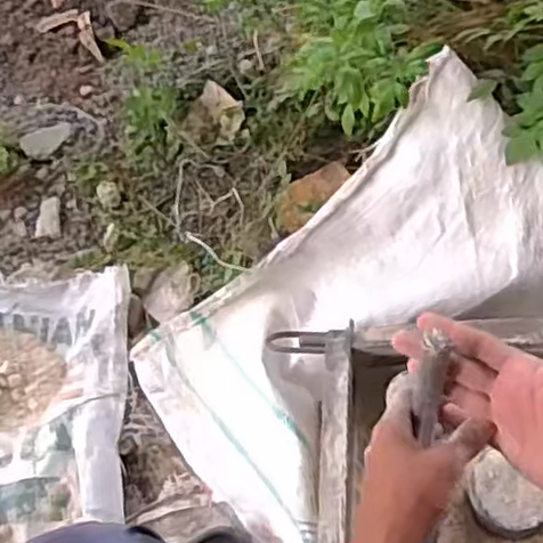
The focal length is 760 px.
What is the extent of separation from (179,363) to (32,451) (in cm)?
18.3

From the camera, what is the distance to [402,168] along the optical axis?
840mm

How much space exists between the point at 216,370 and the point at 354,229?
22.4cm

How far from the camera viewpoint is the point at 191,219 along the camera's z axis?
3.328 ft

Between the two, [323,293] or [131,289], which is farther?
[131,289]

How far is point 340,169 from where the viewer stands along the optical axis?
3.300ft

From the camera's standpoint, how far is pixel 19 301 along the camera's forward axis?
974mm

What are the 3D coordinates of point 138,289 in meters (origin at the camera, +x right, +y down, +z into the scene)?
(-0.170, 0.020, 0.988)

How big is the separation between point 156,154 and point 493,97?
485 millimetres

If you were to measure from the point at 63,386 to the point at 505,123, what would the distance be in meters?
0.59

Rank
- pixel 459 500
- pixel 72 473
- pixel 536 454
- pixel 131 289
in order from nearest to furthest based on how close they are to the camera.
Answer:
pixel 536 454
pixel 459 500
pixel 72 473
pixel 131 289

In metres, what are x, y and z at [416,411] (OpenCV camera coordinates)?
(0.102, 0.096, 0.533)

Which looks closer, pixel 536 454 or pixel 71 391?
pixel 536 454

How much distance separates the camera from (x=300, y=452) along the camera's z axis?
78.7 centimetres

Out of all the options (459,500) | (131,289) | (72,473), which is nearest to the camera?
(459,500)

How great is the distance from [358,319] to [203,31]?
0.56m

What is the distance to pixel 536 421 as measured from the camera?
0.48 metres

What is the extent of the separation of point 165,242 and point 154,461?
293 millimetres

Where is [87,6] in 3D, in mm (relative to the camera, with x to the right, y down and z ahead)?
(-314, -455, 1276)

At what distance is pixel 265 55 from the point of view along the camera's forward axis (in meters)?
1.09

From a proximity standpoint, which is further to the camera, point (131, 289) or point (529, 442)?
point (131, 289)

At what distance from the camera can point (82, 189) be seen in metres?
1.07

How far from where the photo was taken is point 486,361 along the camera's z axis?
1.653 ft
